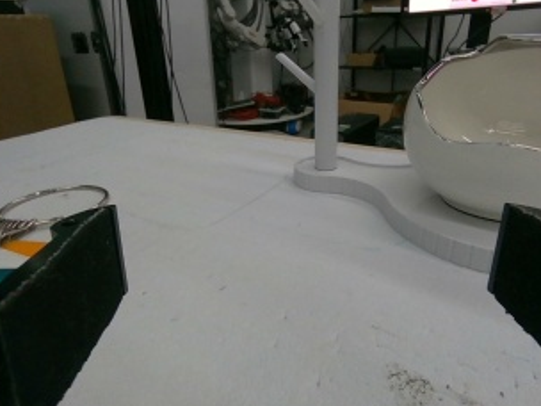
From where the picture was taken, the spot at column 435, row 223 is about 246mm away.
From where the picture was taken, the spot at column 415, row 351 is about 169mm away.
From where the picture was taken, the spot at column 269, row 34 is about 2927mm away.
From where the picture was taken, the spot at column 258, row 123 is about 3007mm away.
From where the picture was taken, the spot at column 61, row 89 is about 1913mm away.
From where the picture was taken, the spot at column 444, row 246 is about 233mm away.
